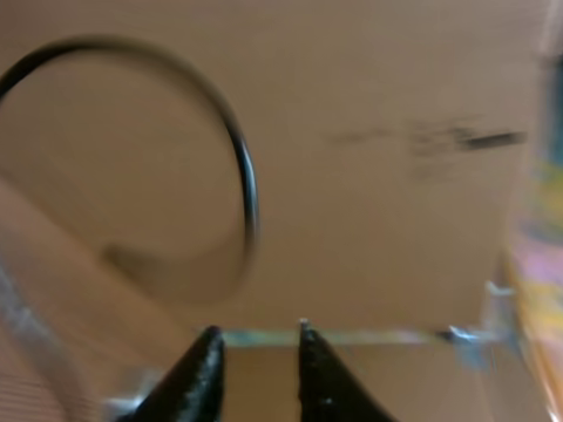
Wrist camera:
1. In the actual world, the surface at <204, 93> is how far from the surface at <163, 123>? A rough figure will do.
about 3 in
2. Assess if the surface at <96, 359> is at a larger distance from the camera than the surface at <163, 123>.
yes
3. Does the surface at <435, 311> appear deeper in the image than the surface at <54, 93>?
yes
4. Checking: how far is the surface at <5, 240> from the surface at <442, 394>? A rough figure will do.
about 37 in
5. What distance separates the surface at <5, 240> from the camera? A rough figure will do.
about 23 in
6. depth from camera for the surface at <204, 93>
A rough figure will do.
about 18 in
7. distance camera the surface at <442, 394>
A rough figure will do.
about 35 in
